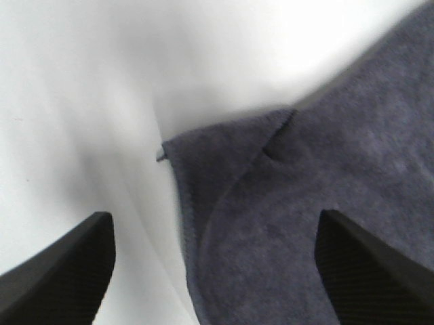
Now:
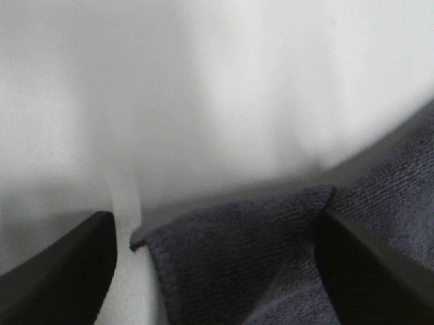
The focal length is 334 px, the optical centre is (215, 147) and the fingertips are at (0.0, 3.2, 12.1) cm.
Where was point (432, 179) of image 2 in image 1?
[371, 96]
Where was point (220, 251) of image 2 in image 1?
[211, 150]
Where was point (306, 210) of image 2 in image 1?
[271, 122]
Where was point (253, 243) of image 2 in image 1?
[233, 144]
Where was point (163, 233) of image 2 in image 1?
[174, 142]
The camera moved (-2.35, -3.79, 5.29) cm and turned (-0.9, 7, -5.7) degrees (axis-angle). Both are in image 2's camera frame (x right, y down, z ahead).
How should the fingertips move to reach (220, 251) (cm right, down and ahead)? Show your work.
Match in image 1: (211, 150)
Lens distortion: small
Corrected for the turn = (211, 150) rotated by (0.9, -7, 5.7) degrees = (170, 142)
Parallax in y = 142 - 251 = -109 px
Pixels from centre = 142 - 147 = -5 px
Depth = (focal length * move down - pixels from centre * move ahead) / parallax = (334 * (-3.79) - (-5) * 5.29) / (-109) = (-1265.86 - (-26.45)) / (-109) = -1239.41 / (-109) = 11.4 cm
Right of the camera = (x - centre x) * depth / focal length = (220 - 215) * 11.4 / 334 = 0.2 cm
Down from the camera = (y - centre y) * depth / focal length = (251 - 147) * 11.4 / 334 = 3.5 cm
From the fingertips = (right, down, depth) - fingertips = (0.2, 3.5, 11.4) - (0.0, 3.2, 12.1) = (0.2, 0.3, -0.7) cm
Between the fingers? yes
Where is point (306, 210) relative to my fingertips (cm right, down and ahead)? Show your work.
Match in image 1: (271, 122)
Lens distortion: small
Corrected for the turn = (271, 122) rotated by (0.9, -7, 5.7) degrees = (232, 121)
Parallax in y = 121 - 210 = -89 px
Pixels from centre = 121 - 147 = -26 px
Depth = (focal length * move down - pixels from centre * move ahead) / parallax = (334 * (-3.79) - (-26) * 5.29) / (-89) = (-1265.86 - (-137.54)) / (-89) = -1128.32 / (-89) = 12.7 cm
Right of the camera = (x - centre x) * depth / focal length = (306 - 215) * 12.7 / 334 = 3.5 cm
Down from the camera = (y - centre y) * depth / focal length = (210 - 147) * 12.7 / 334 = 2.4 cm
From the fingertips = (right, down, depth) - fingertips = (3.5, 2.4, 12.7) - (0.0, 3.2, 12.1) = (3.5, -0.8, 0.6) cm
Between the fingers? maybe
